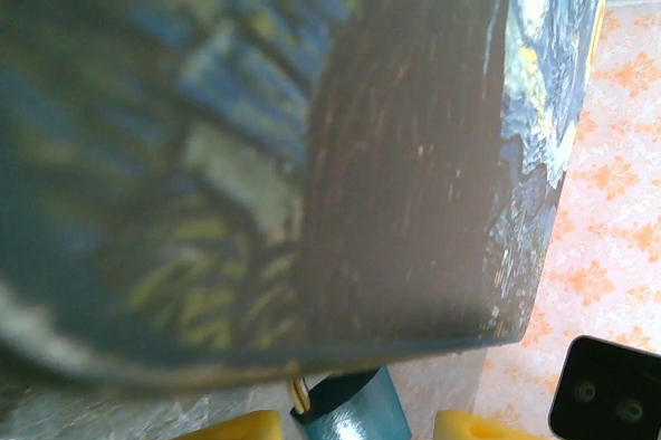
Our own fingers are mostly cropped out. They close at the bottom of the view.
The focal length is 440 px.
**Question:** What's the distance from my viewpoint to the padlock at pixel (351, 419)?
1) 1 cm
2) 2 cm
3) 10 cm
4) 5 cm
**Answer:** 3) 10 cm

